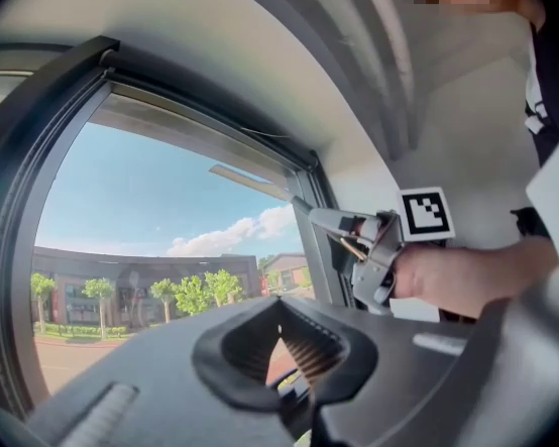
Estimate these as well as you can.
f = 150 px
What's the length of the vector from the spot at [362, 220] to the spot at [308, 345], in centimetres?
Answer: Approximately 15.9 centimetres.
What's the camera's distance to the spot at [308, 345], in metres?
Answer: 0.074 metres, roughly.
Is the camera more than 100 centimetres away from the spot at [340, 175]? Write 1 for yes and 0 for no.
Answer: 0
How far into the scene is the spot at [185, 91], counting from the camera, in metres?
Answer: Around 0.255 metres.
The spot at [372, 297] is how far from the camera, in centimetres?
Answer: Around 16.2 centimetres.
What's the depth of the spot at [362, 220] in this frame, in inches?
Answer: Approximately 7.2 inches.
